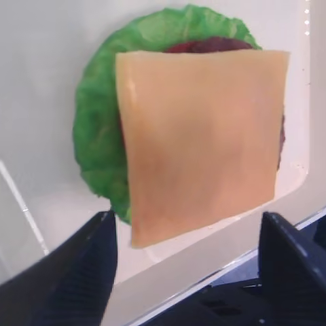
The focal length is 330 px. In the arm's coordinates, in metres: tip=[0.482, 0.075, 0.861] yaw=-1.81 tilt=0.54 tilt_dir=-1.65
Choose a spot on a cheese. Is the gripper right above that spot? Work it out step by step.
Cheese: at (200, 136)
Where the gripper would land: (151, 193)
Offset right in the picture ≈ 0.025 m
Offset up in the picture ≈ 0.023 m
Picture right, in the arm's axes = (cos(yaw), sin(yaw)) = (cos(-1.81), sin(-1.81)) = (-0.237, -0.972)
Picture up, in the arm's axes = (-sin(yaw), cos(yaw)) = (0.972, -0.237)
Move = offset right * picture right + offset up * picture up = 0.025 * (-0.237, -0.972) + 0.023 * (0.972, -0.237) = (0.016, -0.030) m
New position = tip + move = (0.482, 0.075) + (0.016, -0.030) = (0.498, 0.045) m
Length of the move = sqrt(0.016^2 + (-0.030)^2) = 0.034 m
Lined up (within 0.02 m)? 0.034 >= 0.02, so no
